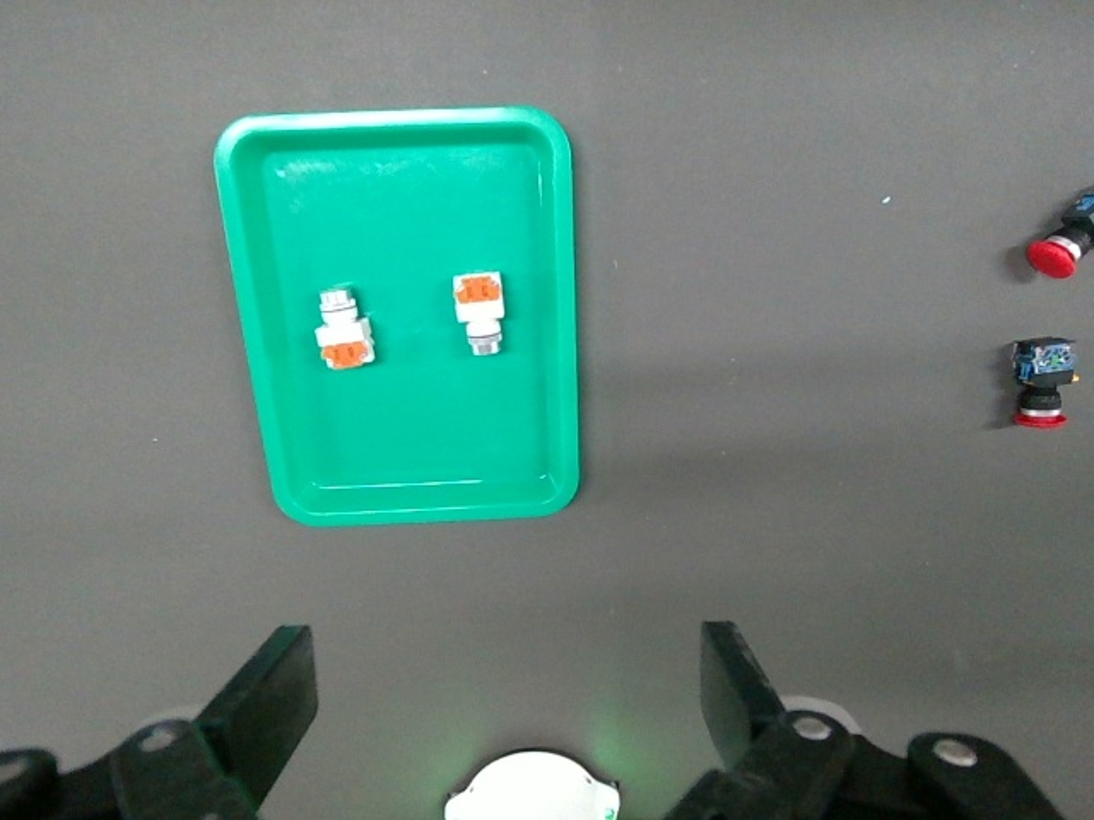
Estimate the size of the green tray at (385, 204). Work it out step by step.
Real span: about 33.0 cm
Edge pixels: (392, 113), (405, 521)
Apparent span = sqrt((405 - 392)^2 + (521 - 113)^2) = 408 px
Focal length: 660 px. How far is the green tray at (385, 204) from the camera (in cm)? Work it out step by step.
Depth = focal length * real span / apparent span = 660 * 33.0 / 408 = 53.4 cm
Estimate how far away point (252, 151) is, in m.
0.49
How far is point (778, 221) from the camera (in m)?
0.54
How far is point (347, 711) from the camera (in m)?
0.68
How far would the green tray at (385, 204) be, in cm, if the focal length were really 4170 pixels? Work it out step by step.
Depth = focal length * real span / apparent span = 4170 * 33.0 / 408 = 337.3 cm
